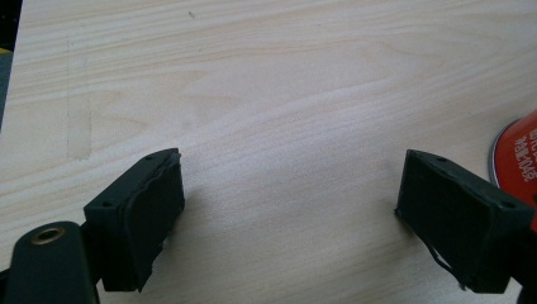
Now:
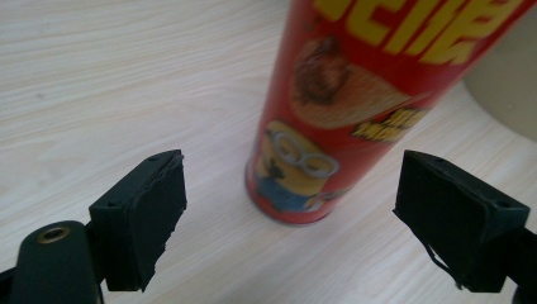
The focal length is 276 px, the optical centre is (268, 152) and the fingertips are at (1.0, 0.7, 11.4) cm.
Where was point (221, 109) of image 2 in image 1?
[432, 55]
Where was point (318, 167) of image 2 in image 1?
out of view
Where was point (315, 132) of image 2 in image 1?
out of view
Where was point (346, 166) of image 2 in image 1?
out of view
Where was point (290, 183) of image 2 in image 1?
out of view
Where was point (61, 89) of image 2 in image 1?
[215, 9]
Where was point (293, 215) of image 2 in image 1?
out of view
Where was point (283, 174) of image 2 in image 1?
out of view
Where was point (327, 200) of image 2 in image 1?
out of view
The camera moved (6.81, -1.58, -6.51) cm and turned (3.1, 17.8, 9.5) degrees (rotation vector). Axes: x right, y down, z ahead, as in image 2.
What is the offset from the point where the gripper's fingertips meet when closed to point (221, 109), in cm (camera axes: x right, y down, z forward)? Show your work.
Match in image 1: (432, 55)
Lens distortion: small
With the camera's turn undone = (432, 55) rotated by (-3.1, -17.8, -9.5) degrees = (316, 65)
Parallax in x = 316 − 221 = 95 px
Pixels from centre = 316 − 268 = 48 px
Depth = (focal length × move right − pixels from centre × move ahead) / parallax = (276 × 6.81 − 48 × (-6.51)) / 95 = (1879.56 − (-312.48)) / 95 = 2192.04 / 95 = 23.1 cm
Right of the camera = (x − centre x) × depth / focal length = (221 − 268) × 23.1 / 276 = -3.9 cm
Down from the camera = (y − centre y) × depth / focal length = (109 − 152) × 23.1 / 276 = -3.6 cm
From the fingertips = (right, down, depth) − fingertips = (-3.9, -3.6, 23.1) − (1.0, 0.7, 11.4) = (-4.9, -4.3, 11.7) cm
Is that point where the fingertips would close? no
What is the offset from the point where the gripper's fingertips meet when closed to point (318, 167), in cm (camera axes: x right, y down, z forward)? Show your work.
Match in image 1: out of view, so can't triangulate
Depth by eye ≈ 13.4 cm
Right of the camera = (x − centre x) × depth / focal length = (318 − 268) × 13.4 / 276 = 2.4 cm
Down from the camera = (y − centre y) × depth / focal length = (167 − 152) × 13.4 / 276 = 0.7 cm
From the fingertips = (right, down, depth) − fingertips = (2.4, 0.7, 13.4) − (1.0, 0.7, 11.4) = (1.4, 0.0, 2.0) cm
Is that point where the fingertips would close? no
